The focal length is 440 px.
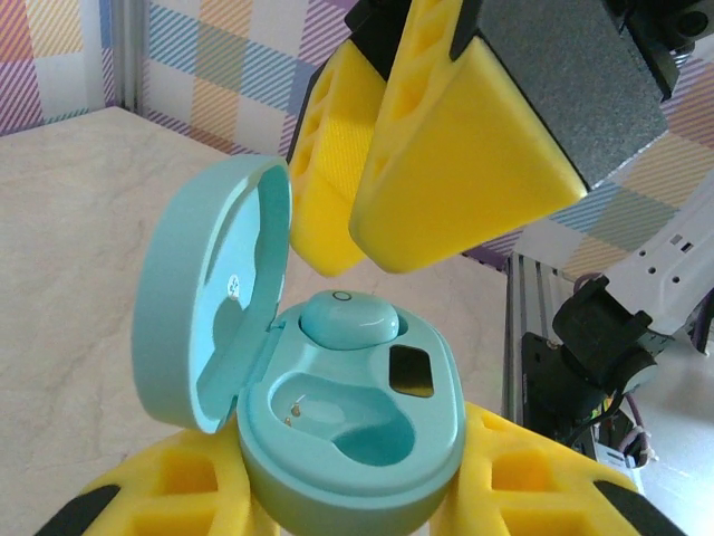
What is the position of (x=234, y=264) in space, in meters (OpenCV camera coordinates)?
(-0.024, -0.001, 0.090)

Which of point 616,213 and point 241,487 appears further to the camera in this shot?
point 616,213

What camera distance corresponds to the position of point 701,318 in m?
0.622

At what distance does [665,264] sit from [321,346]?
37.7cm

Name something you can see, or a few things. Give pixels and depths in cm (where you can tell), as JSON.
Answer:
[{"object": "lid", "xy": [202, 290]}, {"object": "charging case", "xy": [447, 430], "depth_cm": 7.0}]

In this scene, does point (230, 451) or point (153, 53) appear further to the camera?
point (153, 53)

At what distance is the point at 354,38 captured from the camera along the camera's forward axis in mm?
122

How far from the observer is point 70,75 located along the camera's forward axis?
0.674 m

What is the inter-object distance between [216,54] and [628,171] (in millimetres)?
665

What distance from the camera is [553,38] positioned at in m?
0.071

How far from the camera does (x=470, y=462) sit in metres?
0.066

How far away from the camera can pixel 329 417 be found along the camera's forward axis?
7.6 centimetres

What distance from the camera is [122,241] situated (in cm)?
48.4

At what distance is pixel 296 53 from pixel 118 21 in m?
0.299

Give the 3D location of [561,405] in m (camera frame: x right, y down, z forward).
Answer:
(0.214, 0.138, 0.441)

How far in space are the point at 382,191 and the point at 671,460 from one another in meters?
0.559

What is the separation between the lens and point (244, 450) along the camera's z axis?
0.066 meters
